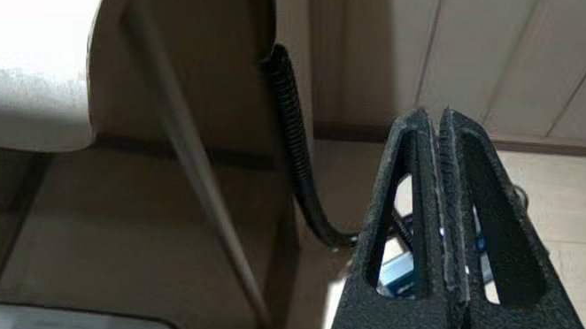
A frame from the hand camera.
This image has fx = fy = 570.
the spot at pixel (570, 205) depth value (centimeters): 106.4
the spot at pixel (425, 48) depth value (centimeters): 89.1
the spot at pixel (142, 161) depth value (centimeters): 124.5
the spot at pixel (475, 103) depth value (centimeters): 101.8
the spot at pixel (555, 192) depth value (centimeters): 107.7
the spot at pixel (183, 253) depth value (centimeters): 115.8
